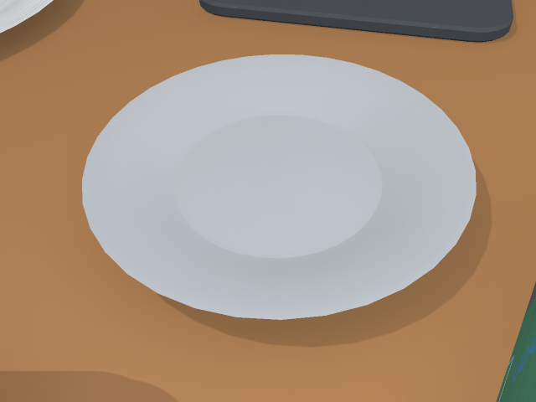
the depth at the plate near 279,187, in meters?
~0.240 m
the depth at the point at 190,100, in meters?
~0.276 m
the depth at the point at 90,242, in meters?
~0.225 m
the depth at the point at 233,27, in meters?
~0.359 m
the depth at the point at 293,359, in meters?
~0.184 m
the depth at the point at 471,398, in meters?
~0.172 m
